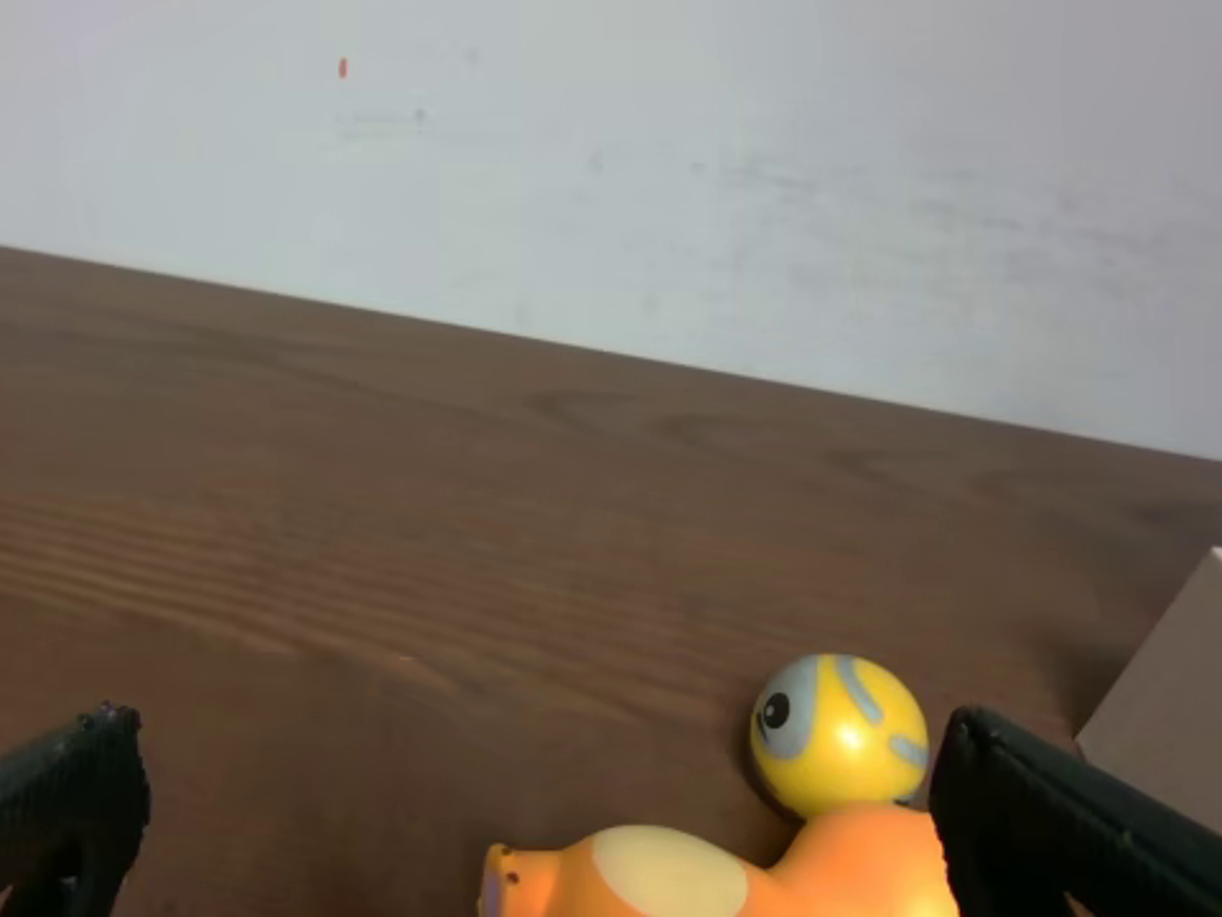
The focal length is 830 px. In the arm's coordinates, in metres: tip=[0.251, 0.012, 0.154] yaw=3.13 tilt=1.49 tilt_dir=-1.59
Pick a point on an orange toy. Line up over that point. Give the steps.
Orange toy: at (864, 867)
Spot straight below the gripper: below the picture
Gap right in the picture ≈ 0.105 m
Gap up in the picture ≈ 0.065 m
Picture right, in the arm's axes = (cos(yaw), sin(yaw)) = (cos(3.13), sin(3.13)) = (-1.000, 0.012)
Picture up, in the arm's axes = (-sin(yaw), cos(yaw)) = (-0.012, -1.000)
Move = gap right * picture right + gap up * picture up = 0.105 * (-1.000, 0.012) + 0.065 * (-0.012, -1.000) = (-0.106, -0.064) m
Goal = tip + move = (0.251, 0.012) + (-0.106, -0.064) = (0.145, -0.052) m
Distance to move = sqrt((-0.106)^2 + (-0.064)^2) = 0.124 m
Lined up before moving (within 0.02 m)? 0.124 >= 0.02, so no
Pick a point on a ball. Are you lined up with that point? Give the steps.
Ball: at (836, 724)
Spot straight below the gripper: below the picture
Gap right in the picture ≈ 0.117 m
Gap up in the picture ≈ 0.119 m
Picture right, in the arm's axes = (cos(yaw), sin(yaw)) = (cos(3.13), sin(3.13)) = (-1.000, 0.012)
Picture up, in the arm's axes = (-sin(yaw), cos(yaw)) = (-0.012, -1.000)
Move = gap right * picture right + gap up * picture up = 0.117 * (-1.000, 0.012) + 0.119 * (-0.012, -1.000) = (-0.118, -0.118) m
Goal = tip + move = (0.251, 0.012) + (-0.118, -0.118) = (0.133, -0.106) m
Distance to move = sqrt((-0.118)^2 + (-0.118)^2) = 0.167 m
Lined up (within 0.02 m)? 0.167 >= 0.02, so no
